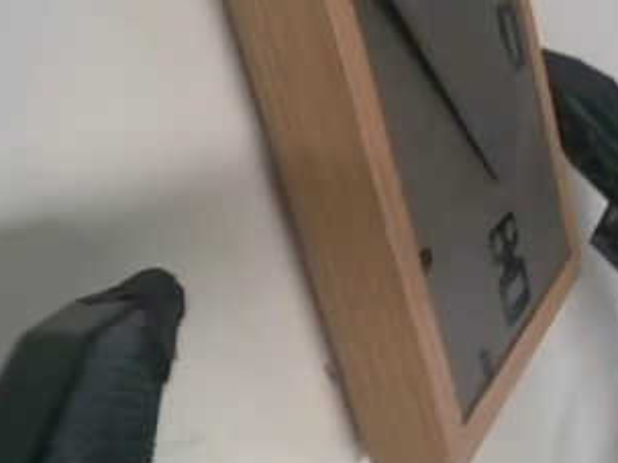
Q: Has the spot at pixel (549, 133) got more than 13 centimetres of space between it and the camera?
1: Yes
2: No
A: 1
Q: Has the spot at pixel (496, 325) got more than 44 centimetres of space between it and the camera?
1: Yes
2: No
A: 2
Q: Has the spot at pixel (247, 121) got more than 20 centimetres of space between it and the camera?
1: No
2: Yes
A: 1
Q: Has the spot at pixel (96, 119) got more than 9.8 centimetres of space between it and the camera?
1: No
2: Yes
A: 2
Q: Has the spot at pixel (325, 143) got more than 30 centimetres of space between it and the camera?
1: No
2: Yes
A: 1
